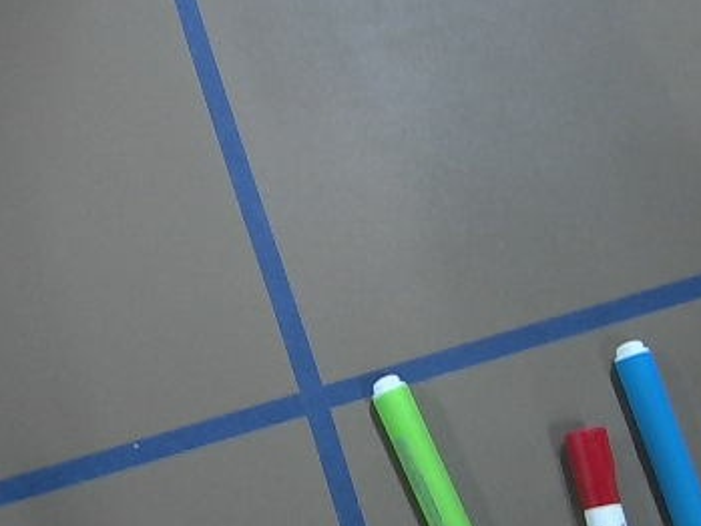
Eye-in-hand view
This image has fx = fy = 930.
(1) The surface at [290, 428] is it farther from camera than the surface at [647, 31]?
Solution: no
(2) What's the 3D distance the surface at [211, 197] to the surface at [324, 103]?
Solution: 7.0 cm
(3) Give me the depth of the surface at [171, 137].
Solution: 42.2 cm
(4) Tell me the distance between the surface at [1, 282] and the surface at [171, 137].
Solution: 9.8 cm
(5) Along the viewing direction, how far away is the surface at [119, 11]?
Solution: 44.1 cm
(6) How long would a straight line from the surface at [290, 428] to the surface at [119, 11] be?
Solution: 21.5 cm
